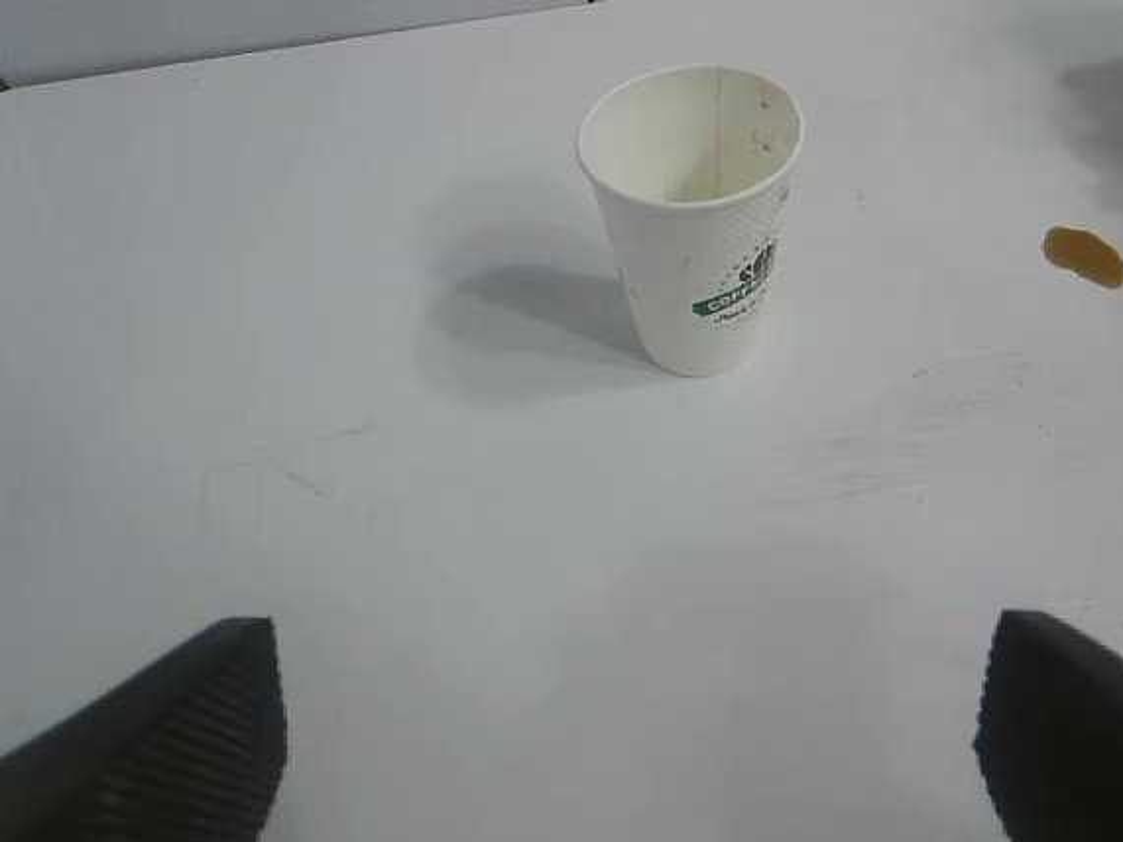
Does the width of the cup exceed 46 millimetres? Write 1 for yes and 0 for no.
1
I'm curious how long the cup is. Report lengths in mm. Number only.
123
For this image, determine the depth of the stain at pixel (1076, 250). Report lengths in mm. Number only.
507
Tell me how far into the scene the cup sits, measured from the camera. Report lengths in mm. Number only.
470
